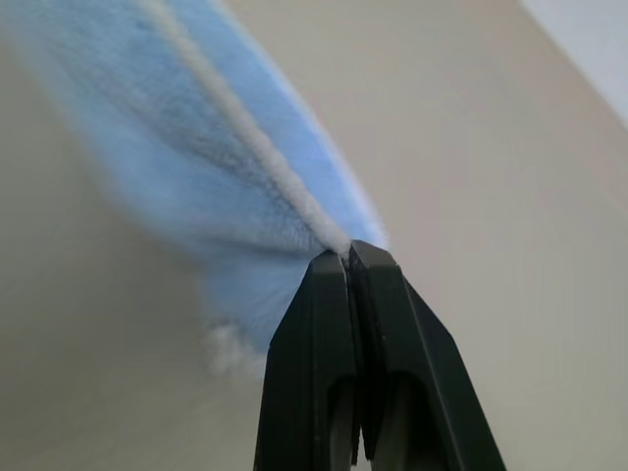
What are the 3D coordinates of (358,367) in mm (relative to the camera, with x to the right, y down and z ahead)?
(8, 22, 65)

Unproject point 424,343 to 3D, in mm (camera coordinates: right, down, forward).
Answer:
(19, 18, 63)

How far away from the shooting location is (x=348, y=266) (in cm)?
8.8

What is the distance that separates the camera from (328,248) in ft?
0.315

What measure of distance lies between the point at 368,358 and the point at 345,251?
0.103 ft

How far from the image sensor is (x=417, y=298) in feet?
0.236

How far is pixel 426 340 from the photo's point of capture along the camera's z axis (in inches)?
2.53

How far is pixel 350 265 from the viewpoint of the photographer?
3.40 inches

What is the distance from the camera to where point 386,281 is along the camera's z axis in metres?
0.072

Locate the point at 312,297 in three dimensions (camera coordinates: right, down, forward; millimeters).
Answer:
(1, 11, 70)

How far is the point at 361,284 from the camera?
0.246 feet

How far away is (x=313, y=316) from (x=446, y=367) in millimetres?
23

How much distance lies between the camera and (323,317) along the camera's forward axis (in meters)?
0.066

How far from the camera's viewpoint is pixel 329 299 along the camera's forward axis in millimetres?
70
